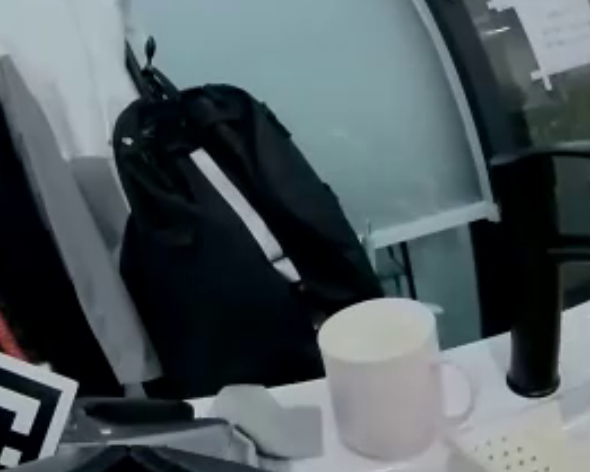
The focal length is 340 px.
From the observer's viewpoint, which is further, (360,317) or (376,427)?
(360,317)

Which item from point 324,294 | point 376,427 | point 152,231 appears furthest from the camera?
point 324,294

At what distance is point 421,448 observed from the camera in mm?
250

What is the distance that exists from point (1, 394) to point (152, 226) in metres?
0.33

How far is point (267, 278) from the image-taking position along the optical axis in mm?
425

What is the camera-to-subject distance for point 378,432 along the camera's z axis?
24.6 cm

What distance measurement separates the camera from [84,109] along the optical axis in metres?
0.50

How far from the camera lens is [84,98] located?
49.9 cm

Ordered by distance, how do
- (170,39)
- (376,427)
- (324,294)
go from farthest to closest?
1. (170,39)
2. (324,294)
3. (376,427)

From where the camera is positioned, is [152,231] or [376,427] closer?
[376,427]

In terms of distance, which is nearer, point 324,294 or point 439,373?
point 439,373

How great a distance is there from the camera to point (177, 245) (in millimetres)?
392

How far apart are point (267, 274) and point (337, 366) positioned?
0.20 meters

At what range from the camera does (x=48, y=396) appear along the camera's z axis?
113mm

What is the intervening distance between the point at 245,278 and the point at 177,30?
945 mm

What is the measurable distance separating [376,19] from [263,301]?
971 millimetres

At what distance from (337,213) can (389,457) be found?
12.81 inches

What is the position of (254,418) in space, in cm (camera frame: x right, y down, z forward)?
(-2.6, 16.1, 28.7)

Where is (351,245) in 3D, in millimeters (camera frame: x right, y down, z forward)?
(75, 12, 494)

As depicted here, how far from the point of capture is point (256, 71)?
1023 millimetres

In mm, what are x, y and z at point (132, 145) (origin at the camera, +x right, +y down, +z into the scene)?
(-208, -129, 425)

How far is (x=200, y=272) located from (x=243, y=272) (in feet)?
0.17

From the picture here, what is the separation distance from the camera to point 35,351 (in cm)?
44.1
